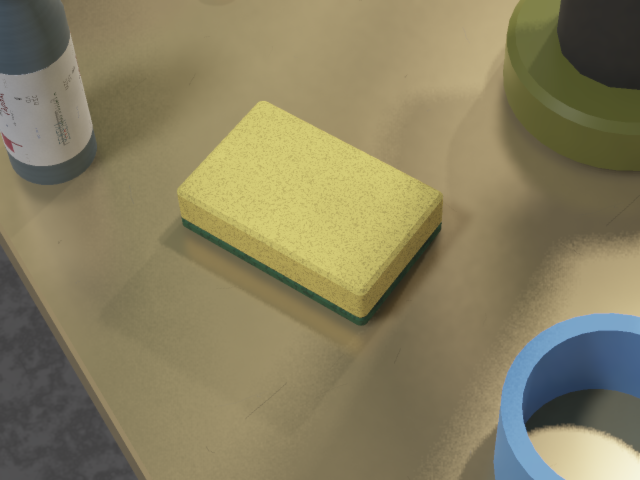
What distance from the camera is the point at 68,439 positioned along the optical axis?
4.932 feet

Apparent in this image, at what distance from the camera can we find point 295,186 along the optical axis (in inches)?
27.49

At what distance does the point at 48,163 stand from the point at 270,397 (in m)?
0.163

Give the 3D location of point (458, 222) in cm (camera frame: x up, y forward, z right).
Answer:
(0.8, 71.7, 6.6)

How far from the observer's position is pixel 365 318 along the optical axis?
681 millimetres

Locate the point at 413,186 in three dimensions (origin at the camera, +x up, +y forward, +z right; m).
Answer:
(0.025, 0.696, 0.043)

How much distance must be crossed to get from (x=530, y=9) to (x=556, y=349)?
20.3cm

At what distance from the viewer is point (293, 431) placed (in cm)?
65.5

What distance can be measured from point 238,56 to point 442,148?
0.397 ft

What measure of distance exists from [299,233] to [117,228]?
0.315 feet

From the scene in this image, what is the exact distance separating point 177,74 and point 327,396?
0.206 m

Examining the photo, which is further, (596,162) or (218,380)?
(596,162)

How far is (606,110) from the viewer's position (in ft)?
2.326

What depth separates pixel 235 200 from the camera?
69.5cm

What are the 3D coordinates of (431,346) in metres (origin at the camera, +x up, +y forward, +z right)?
(-0.048, 0.678, 0.050)

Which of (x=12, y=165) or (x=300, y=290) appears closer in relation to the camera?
(x=300, y=290)

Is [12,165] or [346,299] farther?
[12,165]

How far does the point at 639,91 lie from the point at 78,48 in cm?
28.9

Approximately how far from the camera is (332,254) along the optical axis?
0.675 m

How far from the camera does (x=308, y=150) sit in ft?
2.331

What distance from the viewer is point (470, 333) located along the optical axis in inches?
26.81
